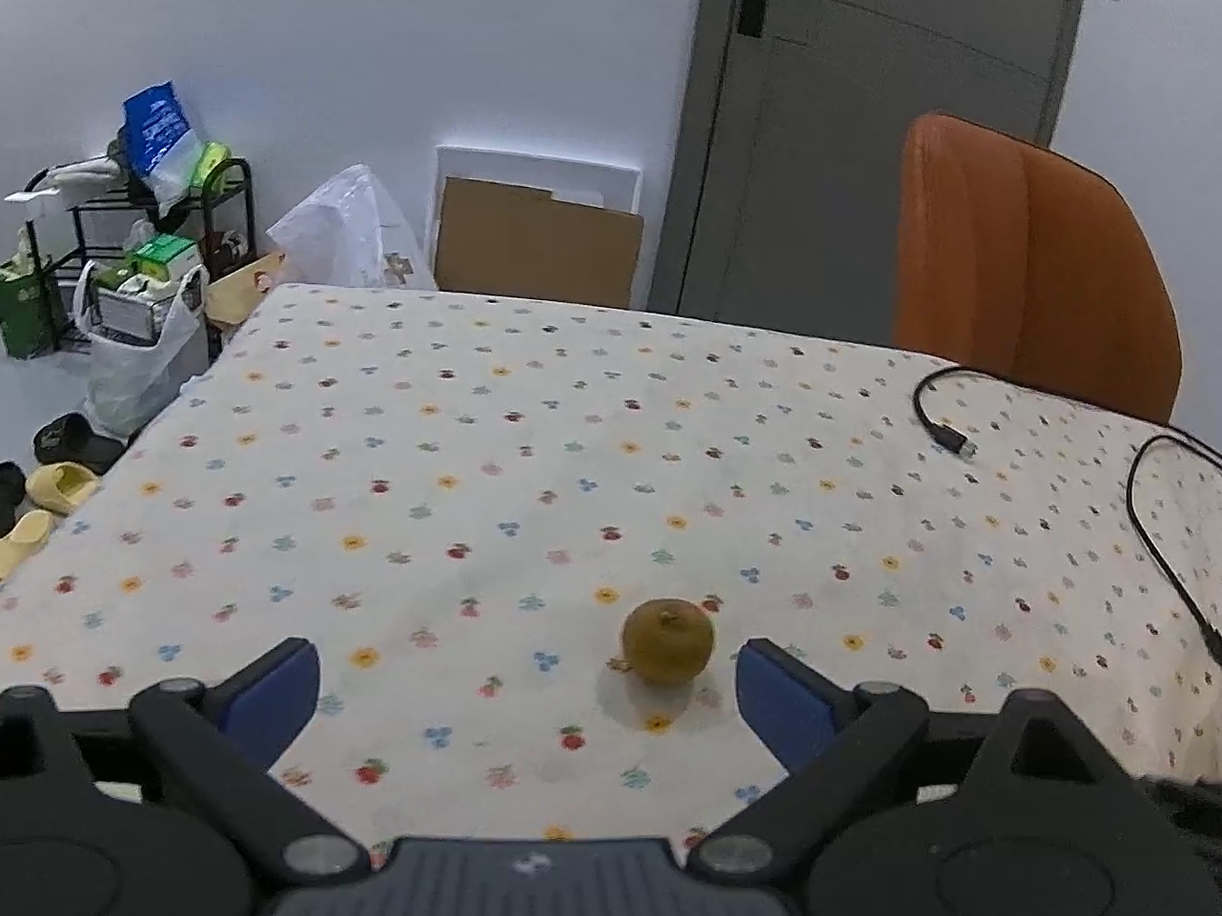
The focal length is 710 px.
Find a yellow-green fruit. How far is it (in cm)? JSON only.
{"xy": [669, 641], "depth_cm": 20.0}
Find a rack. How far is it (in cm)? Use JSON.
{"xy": [209, 199], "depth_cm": 142.7}
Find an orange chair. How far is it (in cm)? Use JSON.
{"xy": [1034, 273], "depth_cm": 52.7}
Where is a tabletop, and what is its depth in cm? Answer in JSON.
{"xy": [443, 435], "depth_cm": 29.9}
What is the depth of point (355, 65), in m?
1.37
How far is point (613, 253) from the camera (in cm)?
151.1
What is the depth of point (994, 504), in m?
0.30
